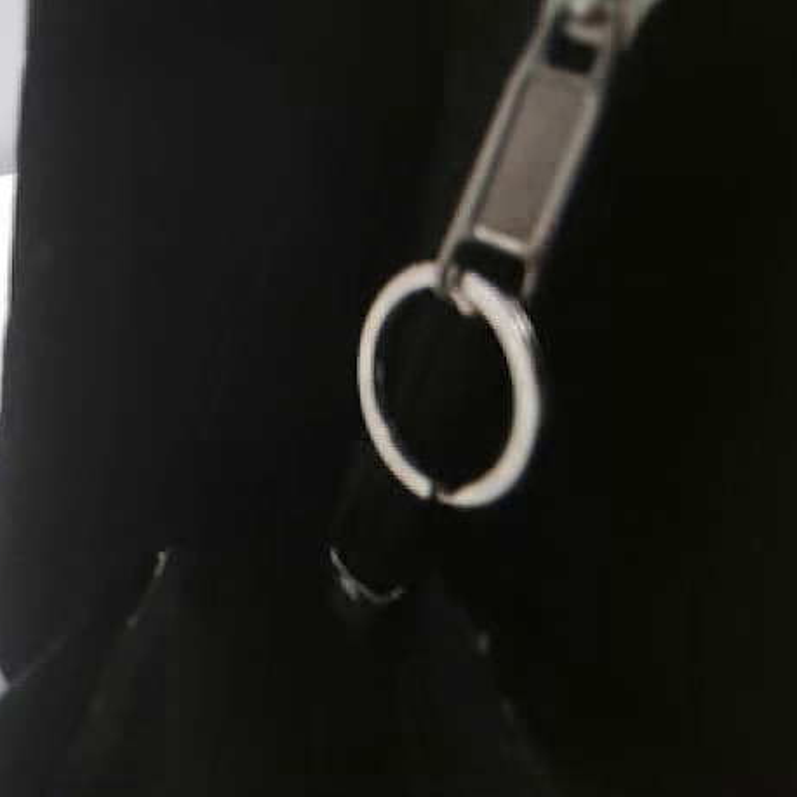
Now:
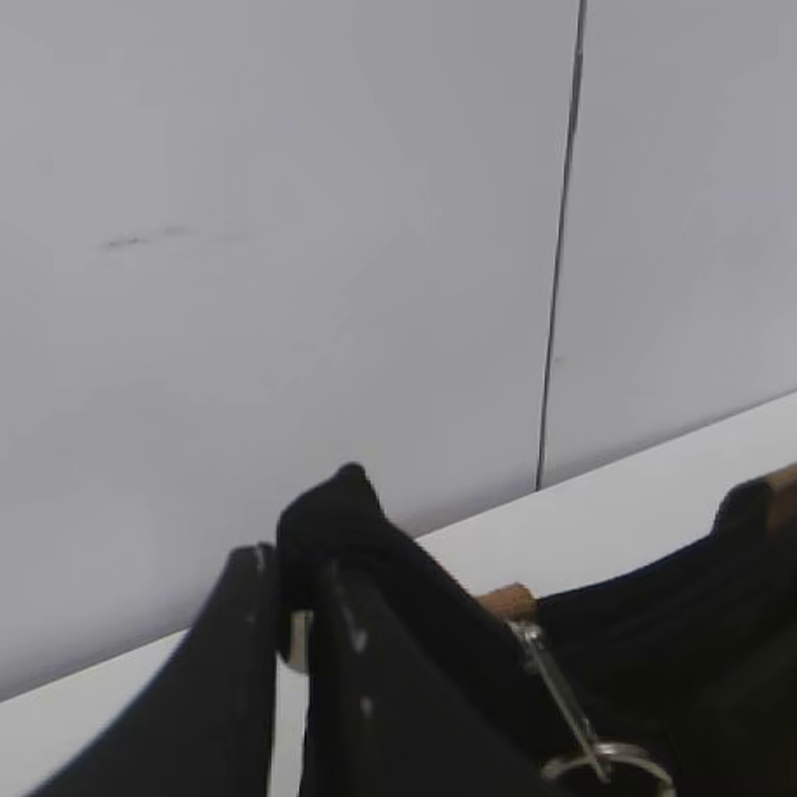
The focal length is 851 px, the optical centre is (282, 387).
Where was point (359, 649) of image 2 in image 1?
on the gripper
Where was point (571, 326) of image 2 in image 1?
out of view
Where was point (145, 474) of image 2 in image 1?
out of view
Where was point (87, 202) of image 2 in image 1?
out of view
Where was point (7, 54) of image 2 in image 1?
out of view
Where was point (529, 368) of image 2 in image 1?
out of view
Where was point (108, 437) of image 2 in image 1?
out of view
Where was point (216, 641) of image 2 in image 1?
on the gripper
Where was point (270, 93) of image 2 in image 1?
out of view
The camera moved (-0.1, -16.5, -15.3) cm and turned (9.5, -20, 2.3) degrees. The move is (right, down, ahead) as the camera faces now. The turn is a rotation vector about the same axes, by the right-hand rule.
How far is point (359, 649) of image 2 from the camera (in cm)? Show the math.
In image 1: it moves with the camera, so can't triangulate
Depth by eye: about 8.9 cm
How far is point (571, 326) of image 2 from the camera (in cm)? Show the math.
In image 1: out of view, so can't triangulate
Depth by eye: about 60.9 cm
